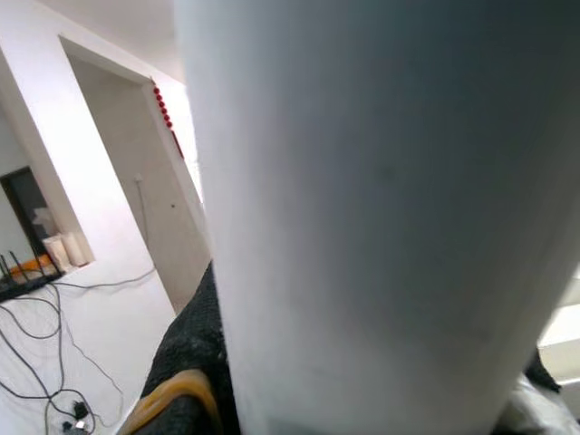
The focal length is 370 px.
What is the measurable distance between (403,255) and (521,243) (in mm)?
20

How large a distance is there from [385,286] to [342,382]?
0.82 inches

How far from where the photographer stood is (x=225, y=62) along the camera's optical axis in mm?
64

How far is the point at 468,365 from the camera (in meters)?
0.068

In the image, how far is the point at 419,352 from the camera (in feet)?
0.220

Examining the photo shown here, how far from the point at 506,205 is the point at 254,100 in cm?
4.6

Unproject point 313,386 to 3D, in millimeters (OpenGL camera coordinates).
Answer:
(4, -33, -70)

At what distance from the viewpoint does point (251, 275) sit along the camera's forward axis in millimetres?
69

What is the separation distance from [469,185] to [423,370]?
0.035m

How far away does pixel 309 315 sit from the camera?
0.067m

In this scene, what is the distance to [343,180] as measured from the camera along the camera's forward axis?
62mm

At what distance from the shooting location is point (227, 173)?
6.8cm

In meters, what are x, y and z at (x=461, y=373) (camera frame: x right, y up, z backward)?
(0.031, -0.030, -0.068)

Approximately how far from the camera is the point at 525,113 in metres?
0.059

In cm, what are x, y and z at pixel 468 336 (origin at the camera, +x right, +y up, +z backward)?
(3.2, -2.2, -6.6)

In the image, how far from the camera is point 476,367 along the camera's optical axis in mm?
68
